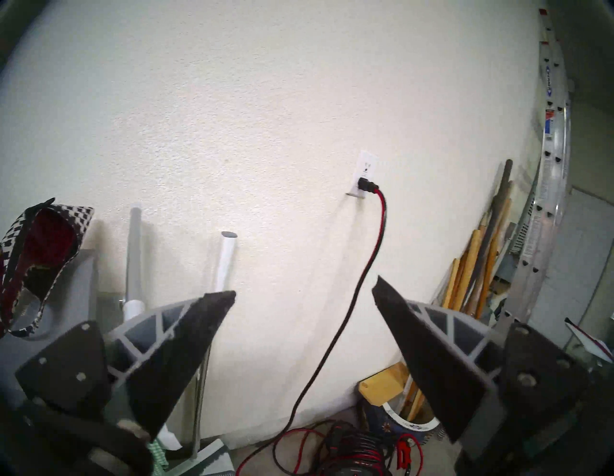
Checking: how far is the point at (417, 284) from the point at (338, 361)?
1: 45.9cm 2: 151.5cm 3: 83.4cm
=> 1: 45.9cm
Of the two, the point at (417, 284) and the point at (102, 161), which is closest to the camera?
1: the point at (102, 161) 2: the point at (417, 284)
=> 1: the point at (102, 161)
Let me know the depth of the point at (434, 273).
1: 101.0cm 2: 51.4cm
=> 1: 101.0cm
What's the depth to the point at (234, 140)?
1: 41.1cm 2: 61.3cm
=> 1: 41.1cm
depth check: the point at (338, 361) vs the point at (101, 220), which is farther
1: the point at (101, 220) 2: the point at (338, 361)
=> 2: the point at (338, 361)
